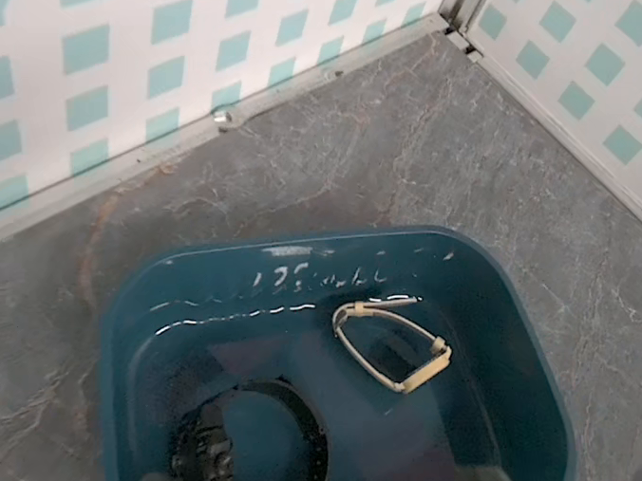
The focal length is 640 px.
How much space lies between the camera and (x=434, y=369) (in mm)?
395

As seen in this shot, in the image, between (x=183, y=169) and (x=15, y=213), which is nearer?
(x=15, y=213)

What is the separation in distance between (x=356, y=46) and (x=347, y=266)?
0.901 feet

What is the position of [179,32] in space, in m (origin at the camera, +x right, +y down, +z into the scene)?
(-0.096, -0.133, 0.415)

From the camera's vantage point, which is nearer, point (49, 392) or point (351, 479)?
point (49, 392)

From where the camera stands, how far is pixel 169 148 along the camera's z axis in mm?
473

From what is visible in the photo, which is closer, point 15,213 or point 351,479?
point 351,479

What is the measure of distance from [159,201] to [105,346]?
145mm

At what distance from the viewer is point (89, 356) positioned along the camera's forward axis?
376mm

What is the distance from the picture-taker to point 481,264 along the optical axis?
41.8 centimetres

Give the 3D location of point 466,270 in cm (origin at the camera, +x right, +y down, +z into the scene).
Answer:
(9.5, 1.6, 42.6)

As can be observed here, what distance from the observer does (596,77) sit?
2.044ft

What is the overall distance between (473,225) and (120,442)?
309 mm

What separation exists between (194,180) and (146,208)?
0.131 ft

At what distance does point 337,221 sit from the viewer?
47.2cm

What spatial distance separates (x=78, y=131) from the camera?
41.3 cm

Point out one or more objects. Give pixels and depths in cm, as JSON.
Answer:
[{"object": "chunky black watch", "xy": [215, 457], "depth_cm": 33.5}, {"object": "slim beige watch", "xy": [426, 372], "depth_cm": 39.4}]

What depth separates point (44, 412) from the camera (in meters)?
0.355
